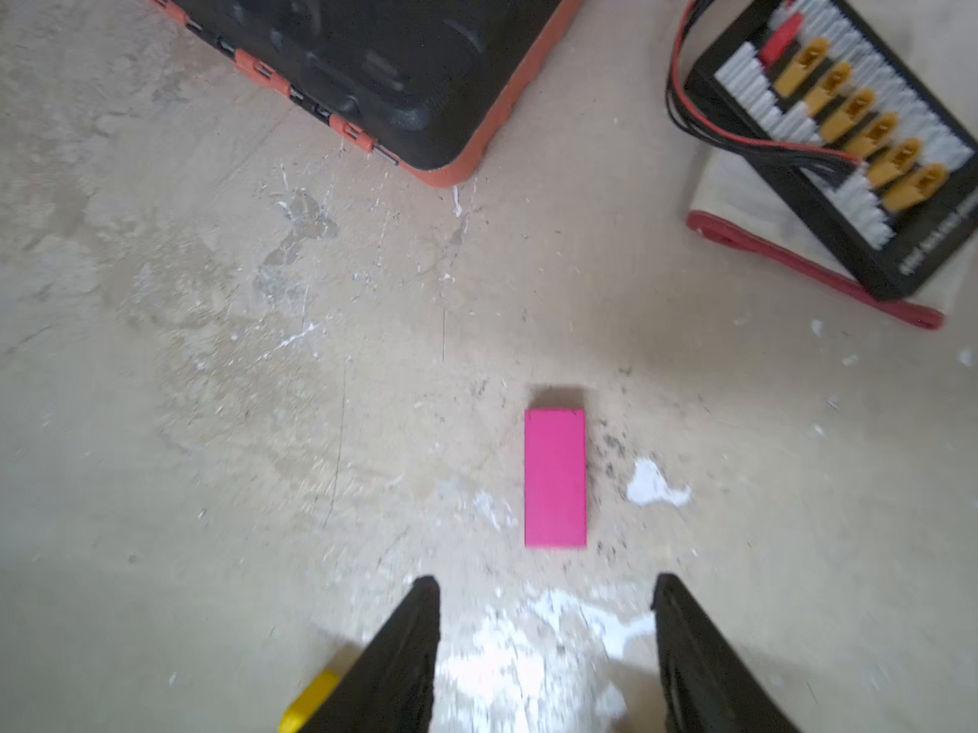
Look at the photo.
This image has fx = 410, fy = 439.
Question: Forward gap along the tool axis between gripper tips and the magenta bar at (555, 478)?
Answer: Around 0.087 m forward.

Question: how much to nudge the hand left or right for the magenta bar at (555, 478)
Answer: About 0.007 m right.

